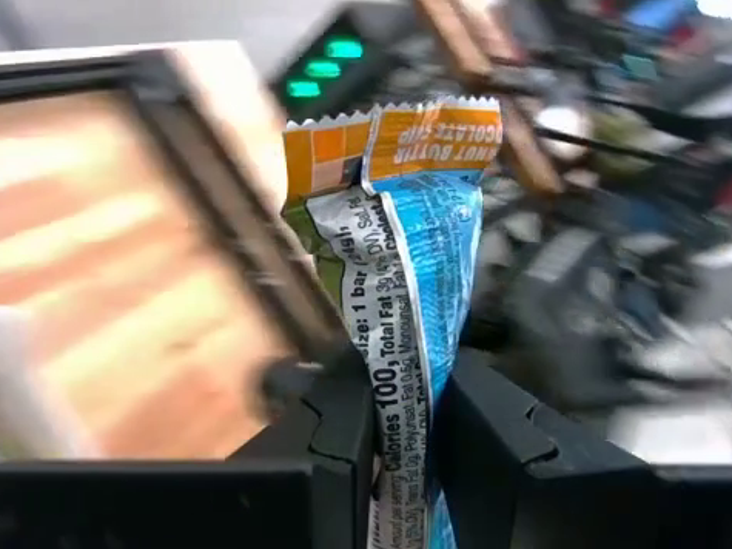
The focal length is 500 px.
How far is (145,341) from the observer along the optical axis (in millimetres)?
376

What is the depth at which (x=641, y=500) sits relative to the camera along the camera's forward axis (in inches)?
1.53

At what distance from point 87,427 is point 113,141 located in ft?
0.78

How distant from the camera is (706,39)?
212.2 centimetres

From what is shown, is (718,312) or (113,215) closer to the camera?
(113,215)

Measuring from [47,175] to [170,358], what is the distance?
166 mm

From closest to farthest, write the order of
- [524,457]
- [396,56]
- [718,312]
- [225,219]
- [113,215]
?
[524,457], [113,215], [225,219], [396,56], [718,312]

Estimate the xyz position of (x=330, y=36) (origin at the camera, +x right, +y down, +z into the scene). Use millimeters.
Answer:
(-111, -743, 1556)

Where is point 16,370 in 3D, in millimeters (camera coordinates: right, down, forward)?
(-189, 52, 266)

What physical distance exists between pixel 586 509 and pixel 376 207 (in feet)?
0.19

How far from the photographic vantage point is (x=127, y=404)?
348 mm

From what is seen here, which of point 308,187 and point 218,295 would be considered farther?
point 218,295

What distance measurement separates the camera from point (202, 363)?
0.40m

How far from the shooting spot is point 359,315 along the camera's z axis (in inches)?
3.42

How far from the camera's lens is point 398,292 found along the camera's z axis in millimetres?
86

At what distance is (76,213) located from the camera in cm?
37.6

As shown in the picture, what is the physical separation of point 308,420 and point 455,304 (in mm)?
36

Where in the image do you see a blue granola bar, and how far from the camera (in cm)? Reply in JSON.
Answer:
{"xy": [406, 304], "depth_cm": 8.6}
